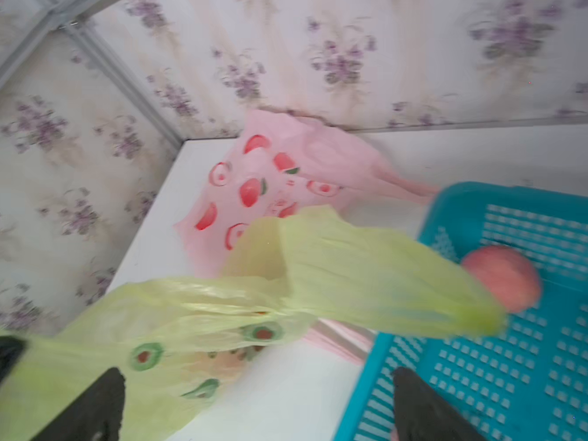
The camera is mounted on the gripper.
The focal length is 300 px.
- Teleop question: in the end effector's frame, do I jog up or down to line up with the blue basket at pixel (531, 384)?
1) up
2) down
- 2)
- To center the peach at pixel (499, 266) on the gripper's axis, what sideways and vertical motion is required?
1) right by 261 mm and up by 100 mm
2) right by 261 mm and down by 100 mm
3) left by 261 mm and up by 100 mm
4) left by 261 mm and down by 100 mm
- 2)
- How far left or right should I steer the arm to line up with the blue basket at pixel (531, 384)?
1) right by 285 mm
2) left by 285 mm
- 1)
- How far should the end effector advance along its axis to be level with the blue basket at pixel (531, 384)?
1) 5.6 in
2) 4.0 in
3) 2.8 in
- 1)
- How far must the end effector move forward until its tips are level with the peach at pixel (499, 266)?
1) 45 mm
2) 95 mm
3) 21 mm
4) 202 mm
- 4)
